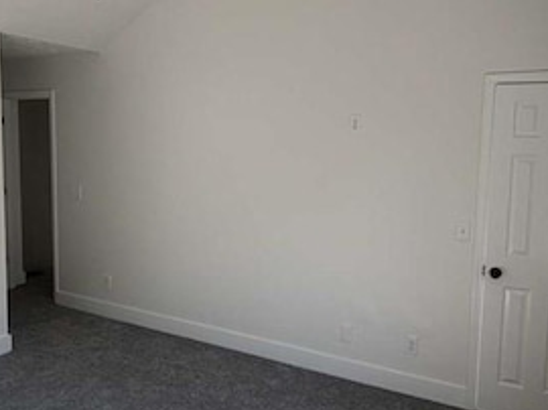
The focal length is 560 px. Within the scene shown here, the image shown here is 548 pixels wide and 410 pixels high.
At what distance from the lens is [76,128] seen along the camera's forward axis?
16.3ft

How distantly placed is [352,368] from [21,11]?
340cm

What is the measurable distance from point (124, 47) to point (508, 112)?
305cm

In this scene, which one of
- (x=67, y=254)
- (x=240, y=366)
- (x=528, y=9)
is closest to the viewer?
(x=528, y=9)

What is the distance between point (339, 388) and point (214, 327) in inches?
46.5

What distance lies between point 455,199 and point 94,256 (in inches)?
129

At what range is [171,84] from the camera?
4.41 m

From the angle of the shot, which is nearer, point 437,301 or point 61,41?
point 437,301

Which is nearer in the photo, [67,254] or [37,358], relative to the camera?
[37,358]

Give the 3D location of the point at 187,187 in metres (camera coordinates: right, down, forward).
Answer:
(-0.71, -0.14, 4.45)

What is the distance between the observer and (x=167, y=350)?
4.33 m

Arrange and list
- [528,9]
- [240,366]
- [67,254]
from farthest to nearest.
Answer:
[67,254], [240,366], [528,9]

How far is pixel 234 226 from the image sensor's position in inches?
168

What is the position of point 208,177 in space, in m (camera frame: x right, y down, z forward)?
(-0.53, -0.22, 4.33)

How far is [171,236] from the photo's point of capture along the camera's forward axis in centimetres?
459

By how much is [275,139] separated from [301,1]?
0.96m

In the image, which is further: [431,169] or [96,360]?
[96,360]

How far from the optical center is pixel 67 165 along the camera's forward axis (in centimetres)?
509

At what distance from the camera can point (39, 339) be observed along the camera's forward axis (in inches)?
176

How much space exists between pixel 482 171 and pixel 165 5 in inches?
107

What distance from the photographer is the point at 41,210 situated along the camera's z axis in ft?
21.0

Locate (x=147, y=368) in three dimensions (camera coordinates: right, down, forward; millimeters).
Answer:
(-923, 1171, 3986)

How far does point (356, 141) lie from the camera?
145 inches
